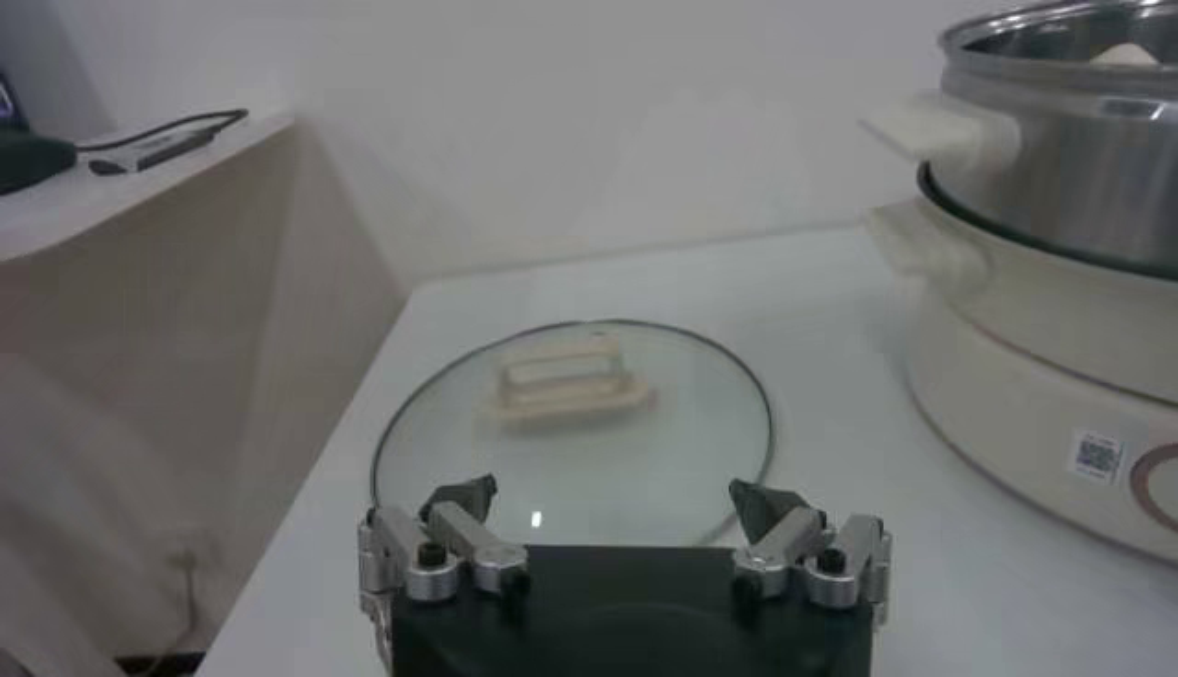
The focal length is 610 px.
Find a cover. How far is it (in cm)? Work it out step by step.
Location: (571, 433)
Opposite edges: (386, 429), (770, 435)
Span in pixels = √((770 - 386)² + (435 - 429)²) = 384 px
Physical span ≈ 28.1 cm
Distance = focal length × physical span / span in pixels = 610 × 28.1 / 384 = 44.6 cm
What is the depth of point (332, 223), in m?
0.664
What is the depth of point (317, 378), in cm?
76.6
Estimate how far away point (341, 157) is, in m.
0.629
